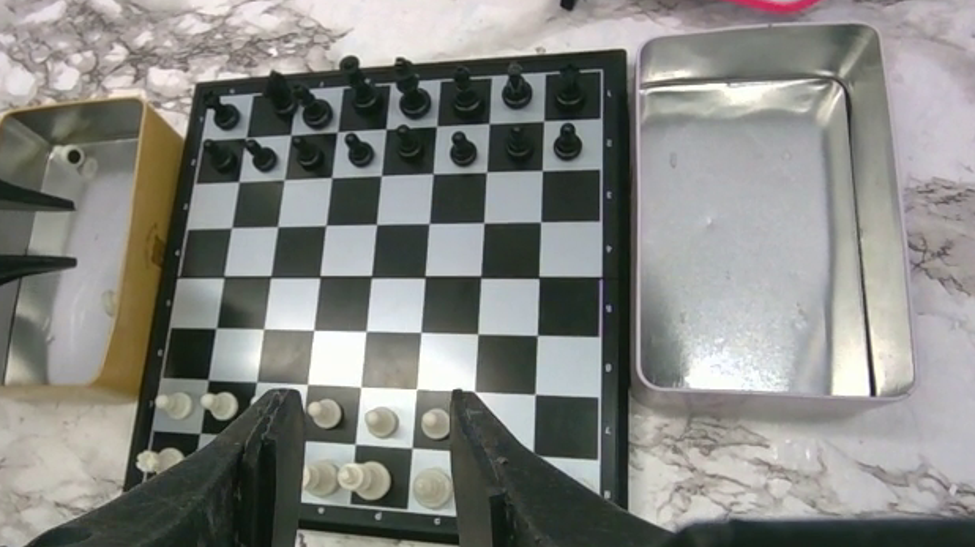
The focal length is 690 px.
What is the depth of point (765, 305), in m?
0.351
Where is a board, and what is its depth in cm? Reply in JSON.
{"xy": [387, 282], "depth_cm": 39.0}
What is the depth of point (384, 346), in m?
0.381
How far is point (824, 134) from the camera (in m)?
0.367
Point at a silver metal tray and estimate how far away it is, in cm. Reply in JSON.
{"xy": [772, 297], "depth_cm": 35.1}
